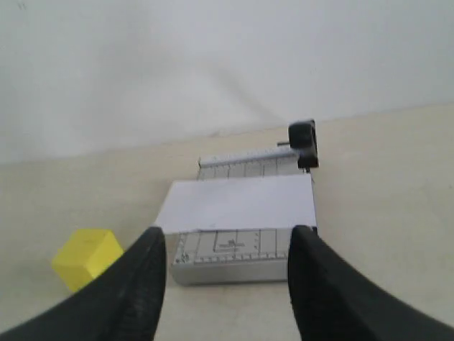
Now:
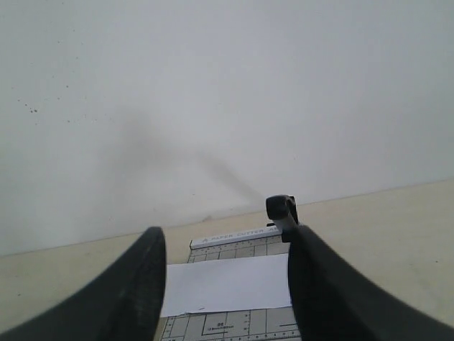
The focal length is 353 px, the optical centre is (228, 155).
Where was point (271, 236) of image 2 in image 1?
[281, 157]
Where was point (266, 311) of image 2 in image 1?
[276, 231]
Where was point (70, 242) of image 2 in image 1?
[77, 154]
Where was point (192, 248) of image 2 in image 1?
[200, 165]
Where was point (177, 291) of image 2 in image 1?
[187, 207]
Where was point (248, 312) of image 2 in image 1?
[258, 231]
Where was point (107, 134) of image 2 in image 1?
[106, 41]
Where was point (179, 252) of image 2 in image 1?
[188, 169]
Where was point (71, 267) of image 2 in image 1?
[80, 178]
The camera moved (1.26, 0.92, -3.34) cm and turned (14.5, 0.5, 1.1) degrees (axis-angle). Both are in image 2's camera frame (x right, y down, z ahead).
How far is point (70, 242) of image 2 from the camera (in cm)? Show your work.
Match in image 1: (77, 154)
Lens distortion: small
Corrected for the turn = (77, 154) rotated by (-14.5, -0.5, -1.1) degrees = (69, 248)
Parallax in y = 248 - 242 = 6 px, too small to triangulate
Depth ≈ 85.2 cm
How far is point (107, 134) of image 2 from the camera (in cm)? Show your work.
Match in image 1: (106, 41)
Lens distortion: small
Corrected for the turn = (106, 41) rotated by (-14.5, -0.5, -1.1) degrees = (107, 136)
Parallax in y = 136 - 134 = 2 px, too small to triangulate
Depth ≈ 73.2 cm
